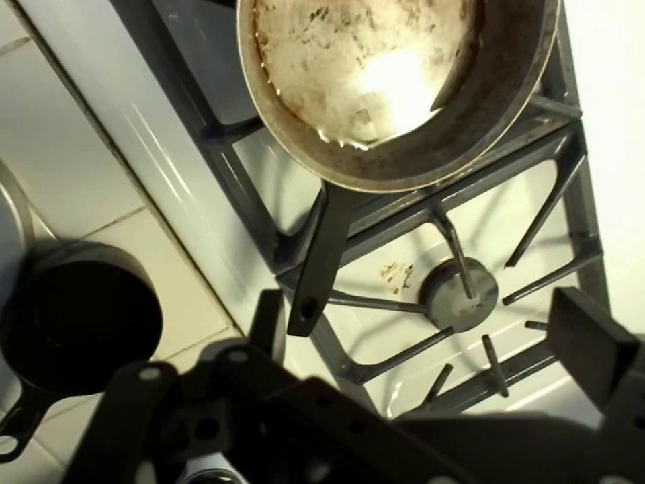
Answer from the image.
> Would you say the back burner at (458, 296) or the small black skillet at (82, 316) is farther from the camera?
back burner
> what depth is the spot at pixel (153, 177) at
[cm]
32.2
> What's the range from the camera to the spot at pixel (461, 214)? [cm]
40.4
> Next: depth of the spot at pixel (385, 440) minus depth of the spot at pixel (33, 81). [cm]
-20.1
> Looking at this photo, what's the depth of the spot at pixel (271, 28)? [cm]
27.7
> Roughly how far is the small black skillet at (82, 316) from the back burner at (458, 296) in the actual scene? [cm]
28.9
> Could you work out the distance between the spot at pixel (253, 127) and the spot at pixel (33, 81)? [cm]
12.4
